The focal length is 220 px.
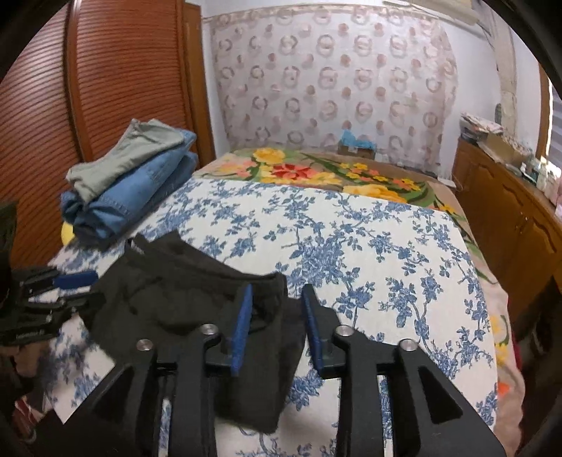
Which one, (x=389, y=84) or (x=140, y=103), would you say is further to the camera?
(x=389, y=84)

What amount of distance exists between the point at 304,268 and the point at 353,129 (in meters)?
1.885

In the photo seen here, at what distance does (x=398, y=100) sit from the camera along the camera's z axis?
1368 mm

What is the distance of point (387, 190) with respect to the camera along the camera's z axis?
0.928m

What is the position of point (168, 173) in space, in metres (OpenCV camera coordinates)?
(-0.193, -0.109, 0.349)

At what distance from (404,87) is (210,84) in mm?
1843

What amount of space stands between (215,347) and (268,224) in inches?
9.08

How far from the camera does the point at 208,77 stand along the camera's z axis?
171.3cm

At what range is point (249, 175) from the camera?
1084 mm

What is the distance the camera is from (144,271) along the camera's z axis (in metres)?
0.178

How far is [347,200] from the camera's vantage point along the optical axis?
1.092ft

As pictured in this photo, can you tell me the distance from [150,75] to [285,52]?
1284 millimetres

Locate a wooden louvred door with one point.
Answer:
(88, 88)

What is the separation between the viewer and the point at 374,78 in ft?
4.398

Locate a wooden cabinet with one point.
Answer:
[509,218]

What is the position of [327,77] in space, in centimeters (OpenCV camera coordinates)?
(45.0, -134.8, 148.4)

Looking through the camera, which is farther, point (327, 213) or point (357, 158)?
point (357, 158)

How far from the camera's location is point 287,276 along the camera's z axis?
0.734 ft

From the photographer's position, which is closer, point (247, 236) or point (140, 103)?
point (247, 236)
